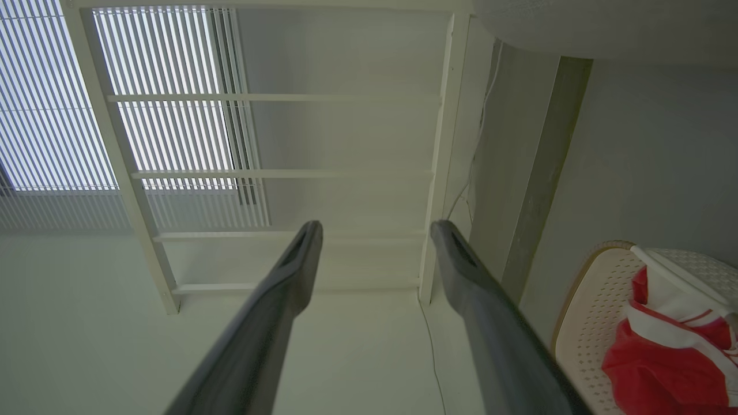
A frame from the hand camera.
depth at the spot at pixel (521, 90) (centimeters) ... 66.0
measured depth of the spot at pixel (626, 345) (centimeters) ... 39.9
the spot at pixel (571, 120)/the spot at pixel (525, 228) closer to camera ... spot at pixel (571, 120)
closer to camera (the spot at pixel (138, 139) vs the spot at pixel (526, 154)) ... spot at pixel (526, 154)
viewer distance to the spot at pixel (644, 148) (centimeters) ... 44.0
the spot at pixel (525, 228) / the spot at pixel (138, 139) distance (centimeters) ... 118.8
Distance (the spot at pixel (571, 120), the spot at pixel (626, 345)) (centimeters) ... 42.6
